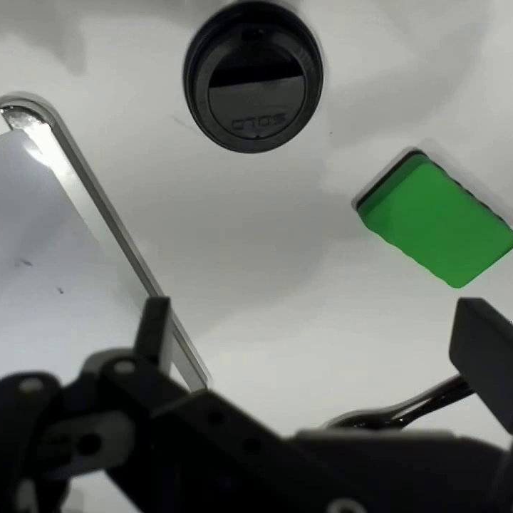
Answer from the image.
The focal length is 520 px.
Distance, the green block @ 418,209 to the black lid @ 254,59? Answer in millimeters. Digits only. 143
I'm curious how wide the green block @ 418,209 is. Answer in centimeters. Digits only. 5
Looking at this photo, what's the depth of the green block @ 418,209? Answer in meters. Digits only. 0.33
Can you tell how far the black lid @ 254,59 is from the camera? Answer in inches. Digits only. 11
